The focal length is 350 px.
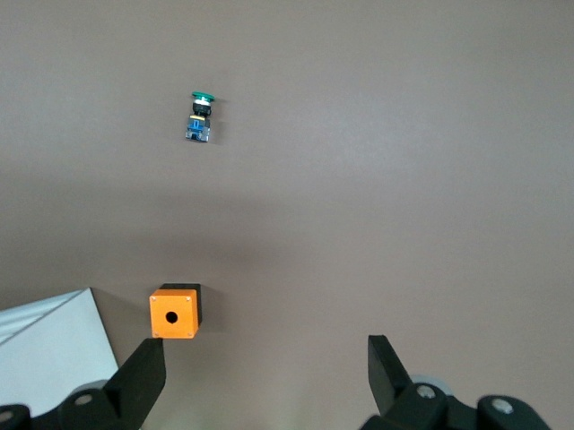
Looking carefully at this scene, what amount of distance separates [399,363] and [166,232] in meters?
0.579

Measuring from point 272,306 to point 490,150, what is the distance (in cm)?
48.4

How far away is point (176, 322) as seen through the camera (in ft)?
1.964

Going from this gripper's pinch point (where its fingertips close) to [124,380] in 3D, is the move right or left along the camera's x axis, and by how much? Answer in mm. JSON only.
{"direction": "left", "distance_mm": 44}

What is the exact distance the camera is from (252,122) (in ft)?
1.985

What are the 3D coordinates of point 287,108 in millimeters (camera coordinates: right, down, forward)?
(-3, -186, 600)

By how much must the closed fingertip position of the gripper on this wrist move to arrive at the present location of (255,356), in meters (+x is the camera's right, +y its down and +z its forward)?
(-0.055, 0.213, 0.510)

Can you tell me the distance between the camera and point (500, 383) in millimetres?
674

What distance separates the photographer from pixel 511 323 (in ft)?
2.147

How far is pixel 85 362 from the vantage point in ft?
1.923

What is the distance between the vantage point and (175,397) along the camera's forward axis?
2.265ft

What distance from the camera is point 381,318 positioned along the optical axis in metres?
0.658

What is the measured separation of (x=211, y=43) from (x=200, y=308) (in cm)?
47.3

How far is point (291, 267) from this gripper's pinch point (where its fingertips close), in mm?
482

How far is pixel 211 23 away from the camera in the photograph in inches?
22.87

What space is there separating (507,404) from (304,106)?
0.561 metres

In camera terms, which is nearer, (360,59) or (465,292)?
(360,59)

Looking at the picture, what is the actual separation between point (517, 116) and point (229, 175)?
51.2cm

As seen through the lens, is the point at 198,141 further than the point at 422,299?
No

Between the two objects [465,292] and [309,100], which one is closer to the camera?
[309,100]

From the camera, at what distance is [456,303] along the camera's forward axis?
650mm

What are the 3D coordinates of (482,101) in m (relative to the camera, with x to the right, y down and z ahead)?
(0.332, -0.198, 0.593)

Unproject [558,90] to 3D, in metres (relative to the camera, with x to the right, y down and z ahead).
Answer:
(0.460, -0.216, 0.588)

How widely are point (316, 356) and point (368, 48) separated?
57.0 centimetres

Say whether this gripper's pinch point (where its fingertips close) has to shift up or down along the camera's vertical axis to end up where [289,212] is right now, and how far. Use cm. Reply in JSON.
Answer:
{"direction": "up", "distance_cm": 6.6}
